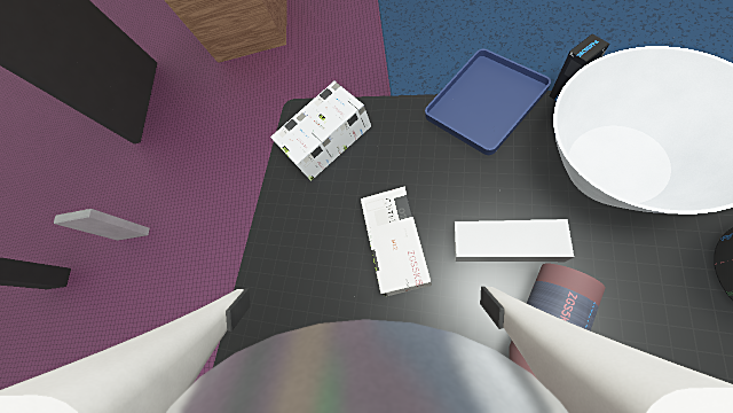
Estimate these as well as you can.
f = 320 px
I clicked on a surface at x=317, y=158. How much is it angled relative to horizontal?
90 degrees
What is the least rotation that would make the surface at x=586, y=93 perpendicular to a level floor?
23 degrees
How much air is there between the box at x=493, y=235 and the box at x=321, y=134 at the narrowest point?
14.5 centimetres
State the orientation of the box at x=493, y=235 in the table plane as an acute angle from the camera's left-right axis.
3 degrees
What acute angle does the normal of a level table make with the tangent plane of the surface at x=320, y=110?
90 degrees
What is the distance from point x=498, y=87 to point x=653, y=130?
14.0 centimetres
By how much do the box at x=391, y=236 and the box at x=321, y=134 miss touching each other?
7.0 centimetres
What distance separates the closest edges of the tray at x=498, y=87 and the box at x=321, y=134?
6.1 centimetres
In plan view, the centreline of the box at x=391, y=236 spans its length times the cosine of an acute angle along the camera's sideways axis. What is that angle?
78 degrees
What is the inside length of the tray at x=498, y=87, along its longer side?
9.8 centimetres
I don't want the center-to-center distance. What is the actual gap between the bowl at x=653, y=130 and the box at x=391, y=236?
12.4 centimetres
